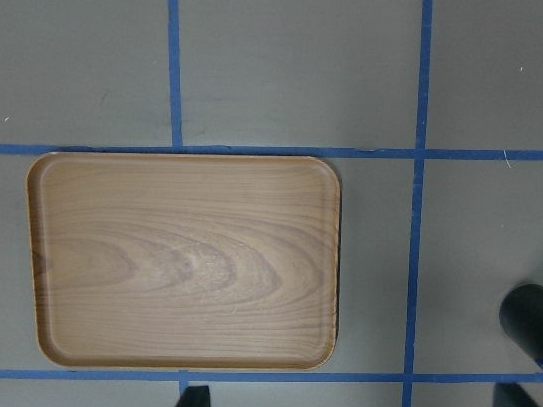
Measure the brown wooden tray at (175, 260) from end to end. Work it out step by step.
Actual size ≈ 31.3 cm
Opposite edges: (32, 259), (337, 263)
Size in the image = √((337 − 32)² + (263 − 259)²) = 305 px
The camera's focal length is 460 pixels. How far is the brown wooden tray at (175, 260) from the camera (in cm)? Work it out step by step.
Distance from the camera = focal length × actual size ÷ size in the image = 460 × 31.3 ÷ 305 = 47.2 cm
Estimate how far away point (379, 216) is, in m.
0.478
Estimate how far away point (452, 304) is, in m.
0.494
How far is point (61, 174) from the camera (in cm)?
46.4
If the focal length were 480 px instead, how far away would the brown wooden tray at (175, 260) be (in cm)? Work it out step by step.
Distance from the camera = focal length × actual size ÷ size in the image = 480 × 31.3 ÷ 305 = 49.3 cm
